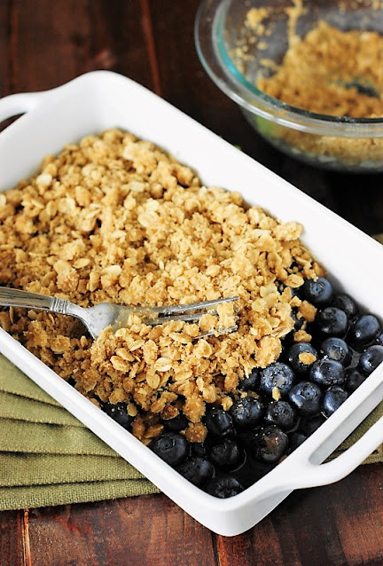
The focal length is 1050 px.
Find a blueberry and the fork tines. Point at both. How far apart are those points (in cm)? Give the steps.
Blueberry: pixel (170, 448), depth ≈ 40.7 cm
Fork tines: pixel (190, 315), depth ≈ 43.4 cm
Difference in the image plane ≈ 5.1 cm
Depth difference = 43.4 - 40.7 = 2.7 cm
Straight-line distance = √(difference in the image plane² + depth difference²) = √(5.1² + 2.7²) = 5.8 cm
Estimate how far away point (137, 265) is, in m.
0.456
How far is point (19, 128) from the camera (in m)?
0.481
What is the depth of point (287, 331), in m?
0.432
